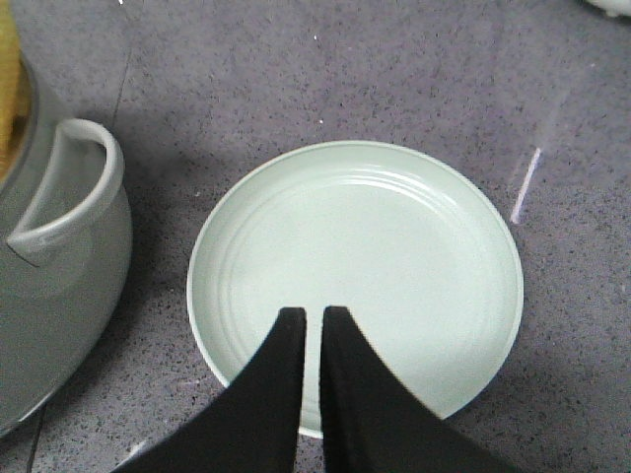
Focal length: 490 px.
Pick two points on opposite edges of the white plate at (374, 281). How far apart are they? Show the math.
Physical size ≈ 19.5 cm
Edge pixels: (188, 310), (519, 259)
Apparent size = √((519 − 188)² + (310 − 259)²) = 335 px
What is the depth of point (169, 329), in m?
0.315
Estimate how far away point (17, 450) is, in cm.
28.1
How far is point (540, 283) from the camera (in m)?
0.312
